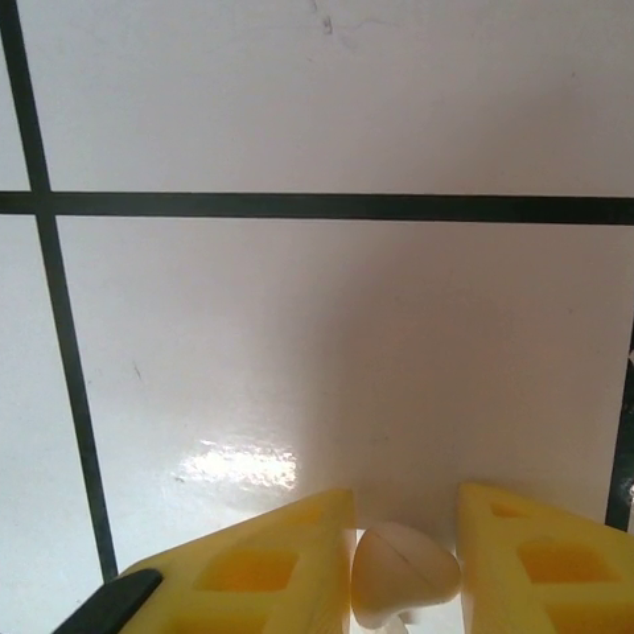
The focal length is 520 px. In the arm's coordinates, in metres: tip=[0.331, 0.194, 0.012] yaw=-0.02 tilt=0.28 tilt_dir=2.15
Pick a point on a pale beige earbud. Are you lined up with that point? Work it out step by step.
Pale beige earbud: at (404, 572)
Where the gripper would land: (403, 515)
Error right in the image: about 0.000 m
Error up in the image: about -0.008 m
Image right, in the arm's axes = (cos(yaw), sin(yaw)) = (cos(-0.02), sin(-0.02)) = (1.000, -0.020)
Image up, in the arm's axes = (-sin(yaw), cos(yaw)) = (0.020, 1.000)
Move = error right * image right + error up * image up = 0.000 * (1.000, -0.020) + (-0.008) * (0.020, 1.000) = (0.000, -0.008) m
Target = tip + move = (0.331, 0.194) + (0.000, -0.008) = (0.331, 0.186) m
Distance to move = sqrt(0.000^2 + (-0.008)^2) = 0.008 m
Lined up (within 0.02 m)? 0.008 < 0.02, so yes
